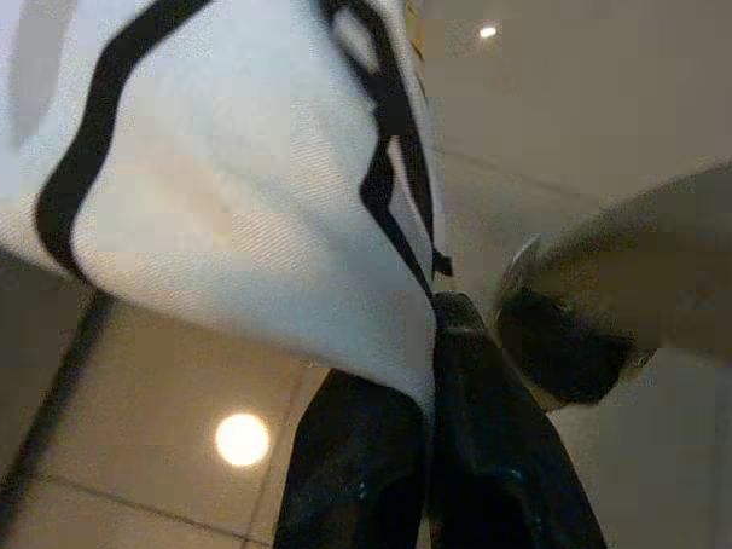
How far does the camera sit from the surface at [169, 175], in meters? Leave out the unit.
0.067
How far off is the surface at [222, 146] from whoever took this picture, in meters? Leave out the unit.
0.067
Tell me the distance from the viewpoint to the surface at [250, 96]. Answer in meters. Leave out the unit.
0.068
I'm checking: the surface at [331, 253] further than 0.03 m from the camera?
Yes.
Work out how far the surface at [470, 363] is from the camera's viewpoint. Answer in meters. Leave out the unit.
0.068
Find the depth of the surface at [466, 324]. Answer in meters. Leave out the unit.
0.077
